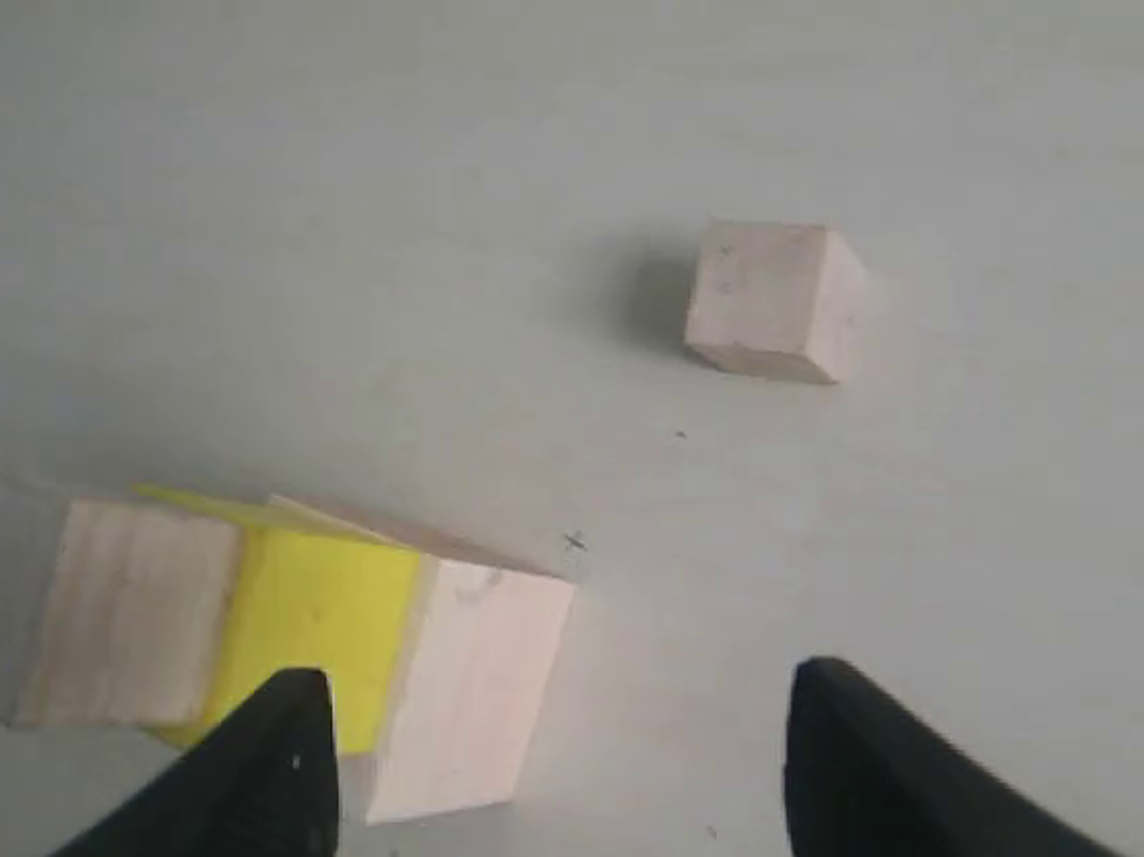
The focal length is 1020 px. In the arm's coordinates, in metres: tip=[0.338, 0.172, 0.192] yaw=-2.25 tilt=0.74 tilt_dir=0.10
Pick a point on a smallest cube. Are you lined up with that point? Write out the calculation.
Smallest cube: pixel (777, 302)
Where the gripper would land, going straight down: (934, 669)
Offset right in the image ≈ -0.033 m
Offset up in the image ≈ 0.106 m
Image right, in the arm's axes = (cos(yaw), sin(yaw)) = (cos(-2.25), sin(-2.25)) = (-0.628, -0.778)
Image up, in the arm's axes = (-sin(yaw), cos(yaw)) = (0.778, -0.628)
Move = offset right * image right + offset up * image up = -0.033 * (-0.628, -0.778) + 0.106 * (0.778, -0.628) = (0.103, -0.041) m
New position = tip + move = (0.338, 0.172) + (0.103, -0.041) = (0.441, 0.131) m
Distance to move = sqrt(0.103^2 + (-0.041)^2) = 0.111 m
Lined up (within 0.02 m)? 0.111 >= 0.02, so no
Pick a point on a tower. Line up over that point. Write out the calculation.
Tower: pixel (244, 620)
Where the gripper would land, going straight down: (934, 669)
Offset right in the image ≈ -0.139 m
Offset up in the image ≈ 0.011 m
Image right, in the arm's axes = (cos(yaw), sin(yaw)) = (cos(-2.25), sin(-2.25)) = (-0.628, -0.778)
Image up, in the arm's axes = (-sin(yaw), cos(yaw)) = (0.778, -0.628)
Move = offset right * image right + offset up * image up = -0.139 * (-0.628, -0.778) + 0.011 * (0.778, -0.628) = (0.096, 0.101) m
New position = tip + move = (0.338, 0.172) + (0.096, 0.101) = (0.434, 0.273) m
Distance to move = sqrt(0.096^2 + 0.101^2) = 0.139 m
Lined up before moving (within 0.02 m)? 0.139 >= 0.02, so no
